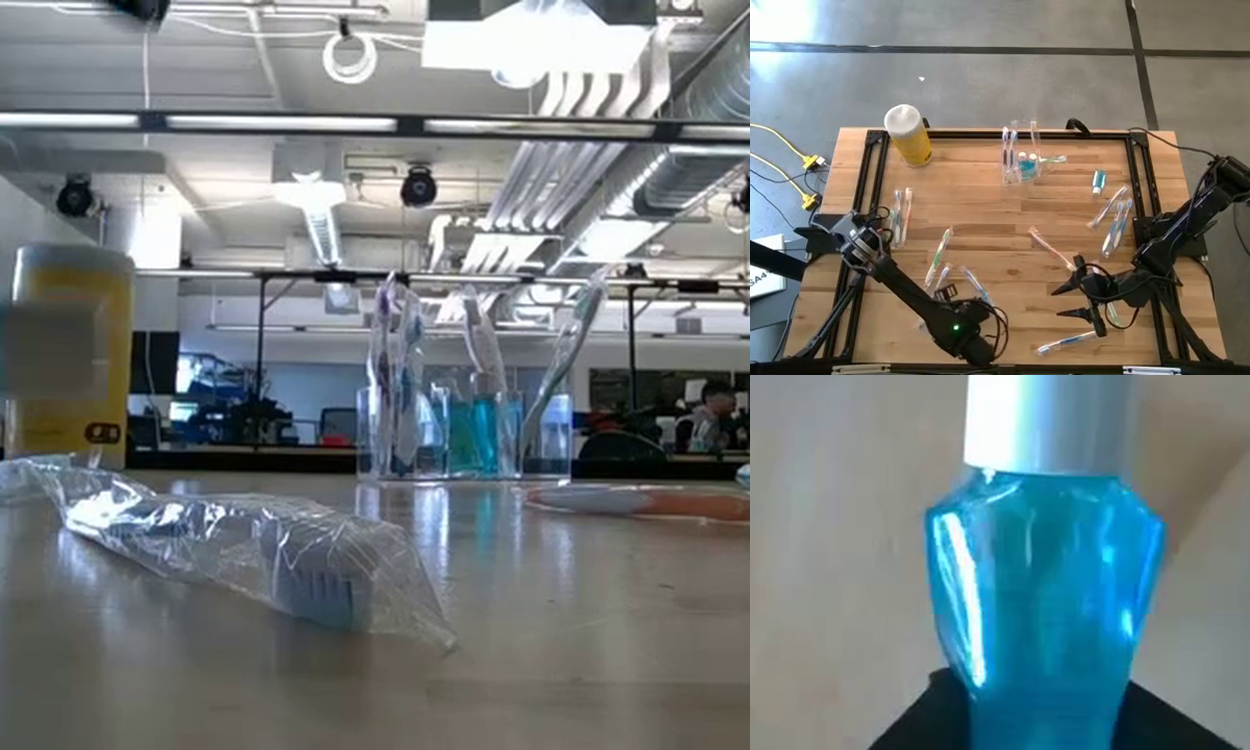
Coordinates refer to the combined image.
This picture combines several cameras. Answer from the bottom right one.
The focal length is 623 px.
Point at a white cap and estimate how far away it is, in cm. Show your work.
Pixel: (1053, 393)
Edges: (968, 382), (1136, 394)
Size in the image = √((1136 - 968)² + (394 - 382)²) = 168 px
Physical size ≈ 2.2 cm
Depth = focal length · physical size / size in the image = 623 · 2.2 / 168 = 8.2 cm
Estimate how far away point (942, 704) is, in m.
0.088
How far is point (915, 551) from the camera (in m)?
0.145
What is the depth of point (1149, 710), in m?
0.085
